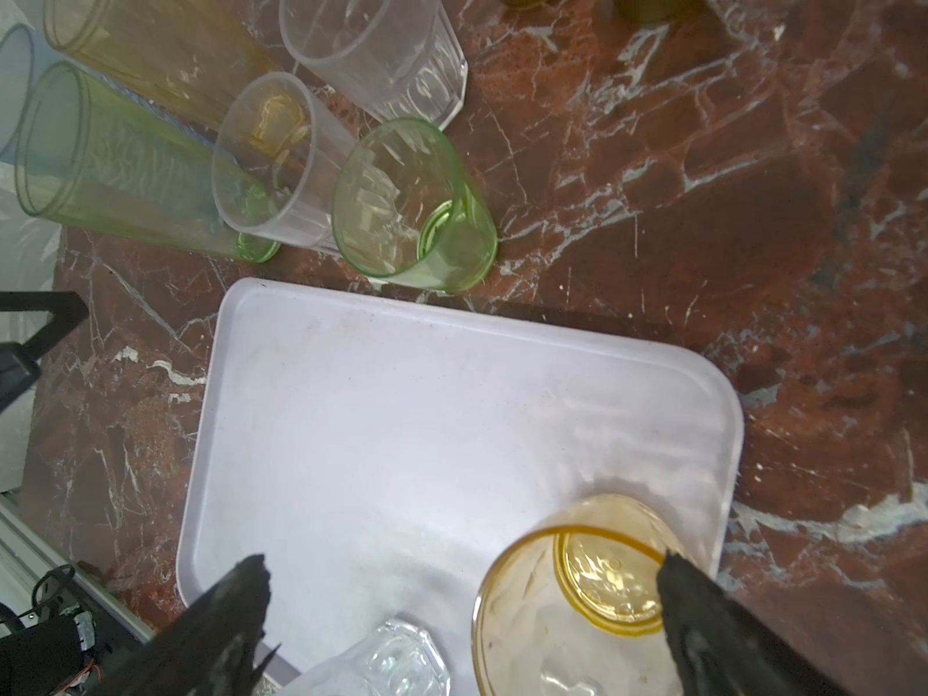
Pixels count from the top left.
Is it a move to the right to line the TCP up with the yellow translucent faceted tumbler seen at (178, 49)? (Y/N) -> N
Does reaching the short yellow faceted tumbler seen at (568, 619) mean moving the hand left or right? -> right
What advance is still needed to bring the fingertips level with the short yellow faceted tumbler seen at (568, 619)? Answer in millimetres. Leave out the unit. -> 66
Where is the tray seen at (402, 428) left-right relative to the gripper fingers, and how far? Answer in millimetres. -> left by 41
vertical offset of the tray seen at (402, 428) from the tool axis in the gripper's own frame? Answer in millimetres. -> down by 75
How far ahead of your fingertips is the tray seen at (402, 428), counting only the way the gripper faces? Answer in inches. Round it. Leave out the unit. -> 6
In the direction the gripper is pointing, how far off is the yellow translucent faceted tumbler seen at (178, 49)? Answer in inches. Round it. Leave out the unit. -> 9
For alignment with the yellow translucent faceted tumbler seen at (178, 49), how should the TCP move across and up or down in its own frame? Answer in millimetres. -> left by 176, then up by 135
